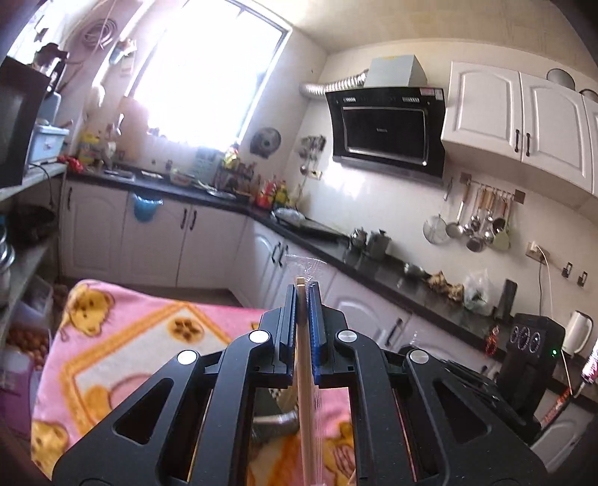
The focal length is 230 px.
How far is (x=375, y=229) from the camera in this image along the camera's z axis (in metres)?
1.487

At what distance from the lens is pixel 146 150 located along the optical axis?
1.407m

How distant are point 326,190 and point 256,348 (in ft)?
6.035

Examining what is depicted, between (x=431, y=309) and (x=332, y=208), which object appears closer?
(x=431, y=309)

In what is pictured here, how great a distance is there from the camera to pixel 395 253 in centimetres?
135.9

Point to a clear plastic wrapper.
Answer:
(305, 374)

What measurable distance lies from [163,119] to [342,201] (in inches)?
62.73

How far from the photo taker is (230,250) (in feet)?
5.172

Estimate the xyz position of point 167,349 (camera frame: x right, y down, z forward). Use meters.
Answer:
(-0.274, 0.231, 0.384)

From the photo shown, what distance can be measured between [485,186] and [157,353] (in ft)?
5.175

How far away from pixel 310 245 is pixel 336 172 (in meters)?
0.915

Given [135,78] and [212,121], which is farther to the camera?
[212,121]

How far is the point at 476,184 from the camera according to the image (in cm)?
101.2

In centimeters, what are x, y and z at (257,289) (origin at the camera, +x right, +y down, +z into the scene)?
(-25.9, 32.2, 141.6)

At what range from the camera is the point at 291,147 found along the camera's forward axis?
219.2 cm

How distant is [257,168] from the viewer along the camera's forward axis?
203.1 cm

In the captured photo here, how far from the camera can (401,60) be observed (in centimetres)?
106.8

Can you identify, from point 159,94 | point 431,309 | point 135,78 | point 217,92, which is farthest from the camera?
point 217,92
